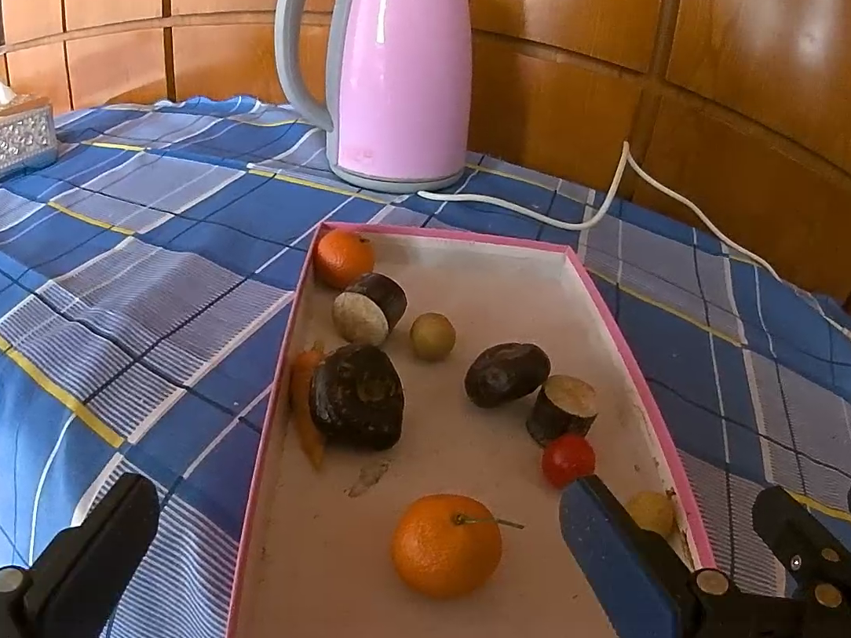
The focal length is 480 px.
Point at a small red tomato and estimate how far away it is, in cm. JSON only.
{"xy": [568, 458], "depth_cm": 20.0}
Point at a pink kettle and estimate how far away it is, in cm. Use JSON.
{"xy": [394, 114], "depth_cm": 41.3}
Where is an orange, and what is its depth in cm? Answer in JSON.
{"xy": [442, 554], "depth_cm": 15.3}
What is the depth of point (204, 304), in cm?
30.9
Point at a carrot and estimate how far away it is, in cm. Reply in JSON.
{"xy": [303, 366], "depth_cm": 23.5}
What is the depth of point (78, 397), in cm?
23.6
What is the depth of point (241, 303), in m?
0.313
